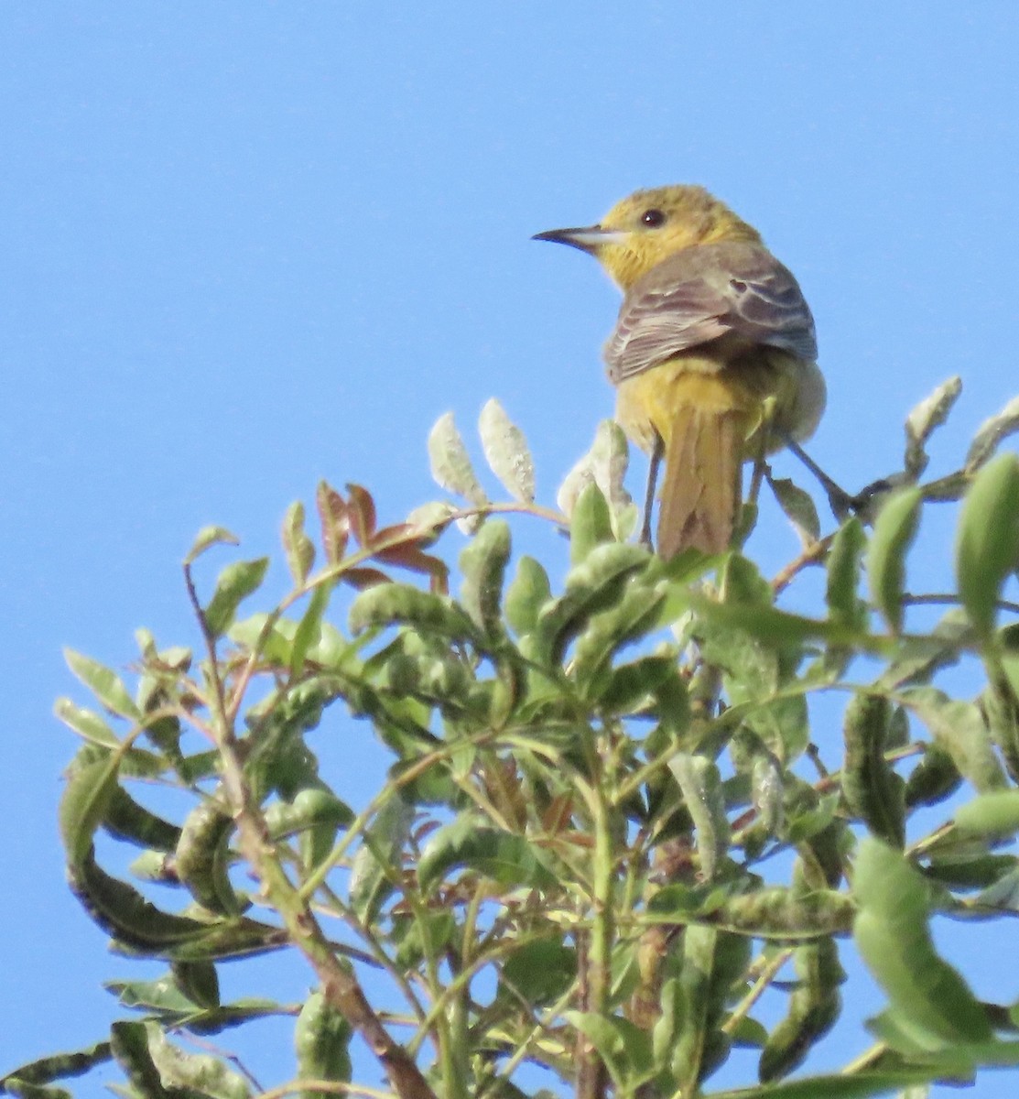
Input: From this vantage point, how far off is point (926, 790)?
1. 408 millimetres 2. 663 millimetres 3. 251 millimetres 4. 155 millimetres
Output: 1.
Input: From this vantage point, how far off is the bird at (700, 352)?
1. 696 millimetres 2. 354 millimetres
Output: 1.
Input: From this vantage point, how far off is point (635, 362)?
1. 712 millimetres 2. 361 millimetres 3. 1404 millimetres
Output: 1.
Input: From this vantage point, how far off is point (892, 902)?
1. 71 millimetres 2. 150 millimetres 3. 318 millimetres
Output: 3.
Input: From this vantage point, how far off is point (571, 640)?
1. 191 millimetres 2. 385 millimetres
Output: 2.
